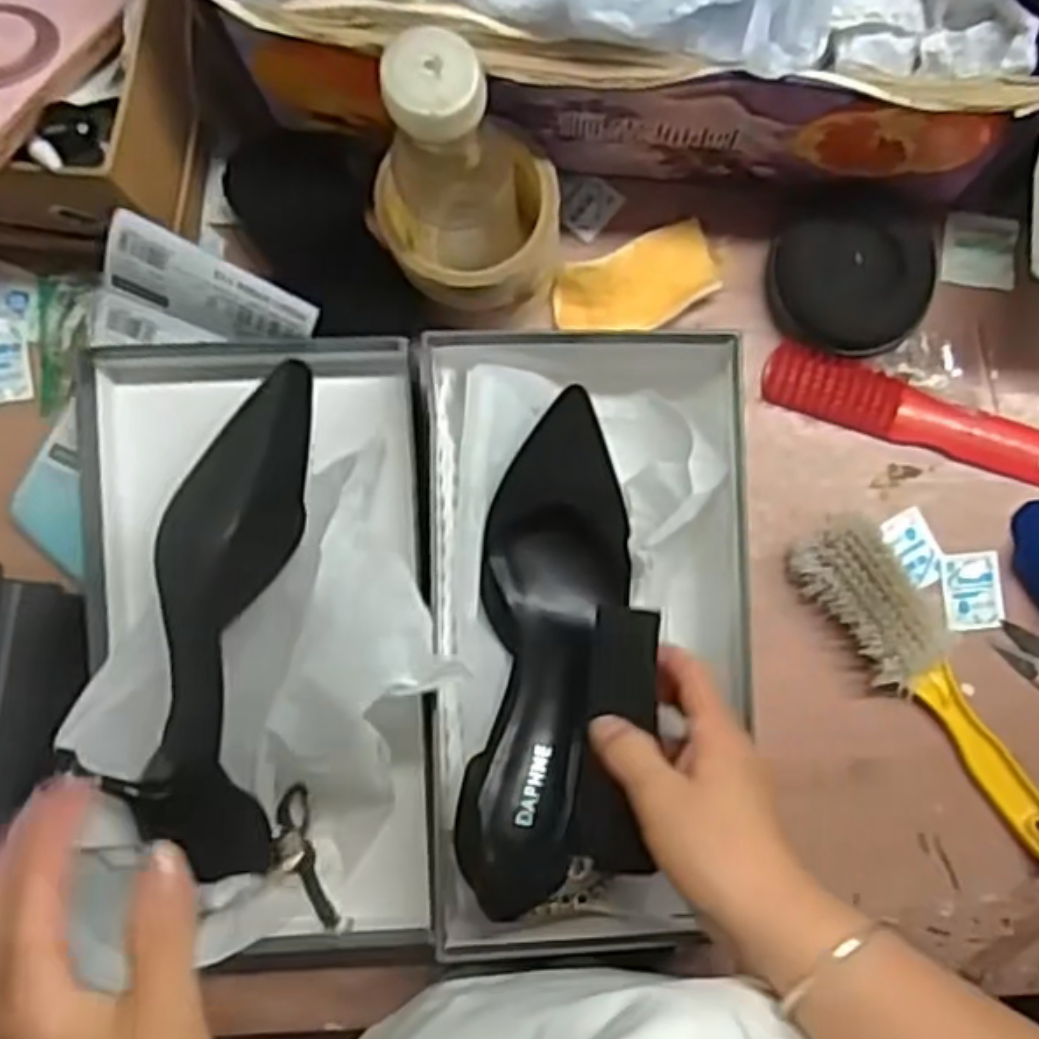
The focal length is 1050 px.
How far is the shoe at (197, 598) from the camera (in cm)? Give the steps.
Opposite edges: (286, 359), (254, 876)
Actual span across the view: about 25.0 cm
Span in the image = sqrt((286 - 254)^2 + (876 - 359)^2) = 518 px
Distance from the camera = focal length * actual span / span in the image = 1050 * 25.0 / 518 = 50.7 cm
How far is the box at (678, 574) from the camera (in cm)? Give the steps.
Opposite edges: (582, 334), (597, 948)
Actual span across the view: about 32.0 cm
Span in the image = sqrt((597 - 582)^2 + (948 - 334)^2) = 614 px
Distance from the camera = focal length * actual span / span in the image = 1050 * 32.0 / 614 = 54.7 cm
